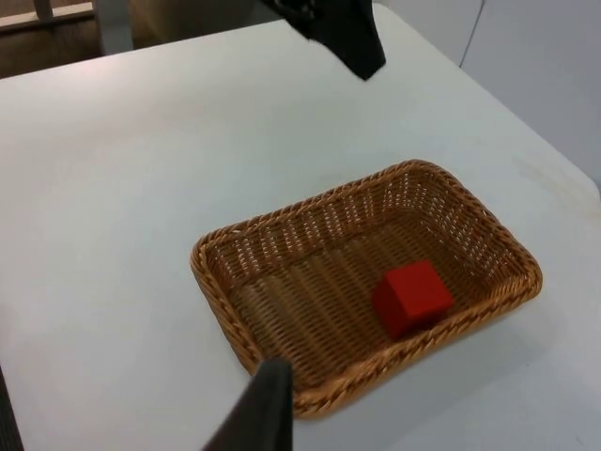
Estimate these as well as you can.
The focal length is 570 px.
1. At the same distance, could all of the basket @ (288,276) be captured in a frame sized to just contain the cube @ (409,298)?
No
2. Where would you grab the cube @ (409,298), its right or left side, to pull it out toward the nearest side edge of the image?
Right
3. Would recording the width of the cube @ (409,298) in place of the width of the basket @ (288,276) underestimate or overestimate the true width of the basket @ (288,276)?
Underestimate
